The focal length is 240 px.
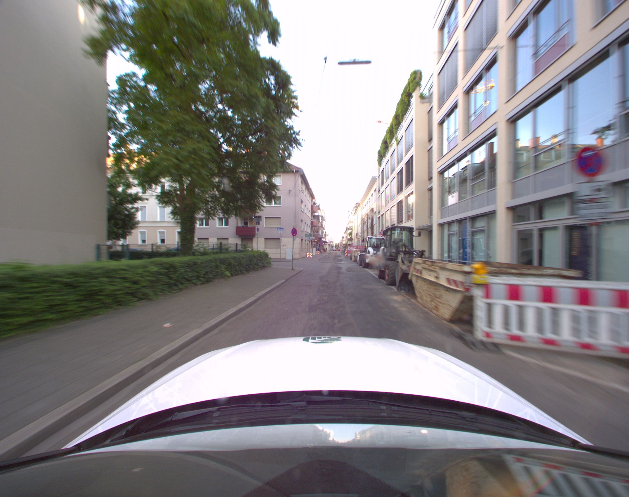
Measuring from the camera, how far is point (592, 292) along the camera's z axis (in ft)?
10.8

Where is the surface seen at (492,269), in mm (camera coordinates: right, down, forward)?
(3043, 390, 4121)

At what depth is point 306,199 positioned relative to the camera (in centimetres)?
3828

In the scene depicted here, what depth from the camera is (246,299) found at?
259 inches

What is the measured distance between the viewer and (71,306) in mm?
4591

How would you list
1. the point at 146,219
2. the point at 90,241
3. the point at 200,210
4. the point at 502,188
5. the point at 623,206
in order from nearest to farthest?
the point at 623,206 → the point at 502,188 → the point at 90,241 → the point at 200,210 → the point at 146,219

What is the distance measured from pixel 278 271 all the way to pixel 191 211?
5697 mm

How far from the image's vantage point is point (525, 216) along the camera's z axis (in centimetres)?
919

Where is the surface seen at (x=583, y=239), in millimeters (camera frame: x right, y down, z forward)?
(7489, -206, 6652)

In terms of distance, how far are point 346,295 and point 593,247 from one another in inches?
263

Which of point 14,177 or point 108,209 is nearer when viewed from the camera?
point 14,177

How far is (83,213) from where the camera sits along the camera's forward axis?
9.93 m

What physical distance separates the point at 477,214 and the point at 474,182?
1.71 metres

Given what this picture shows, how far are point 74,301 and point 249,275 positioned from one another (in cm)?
720

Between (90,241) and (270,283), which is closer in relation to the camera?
(270,283)

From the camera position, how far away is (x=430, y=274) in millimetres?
5634

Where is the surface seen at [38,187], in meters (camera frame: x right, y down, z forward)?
(-9.16, -1.92, 7.68)

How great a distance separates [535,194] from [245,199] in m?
13.4

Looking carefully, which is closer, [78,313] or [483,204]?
[78,313]

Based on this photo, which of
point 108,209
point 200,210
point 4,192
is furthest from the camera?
point 200,210

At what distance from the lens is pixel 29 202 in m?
7.39

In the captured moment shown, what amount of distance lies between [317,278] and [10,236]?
9926 mm

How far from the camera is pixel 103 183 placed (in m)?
11.4
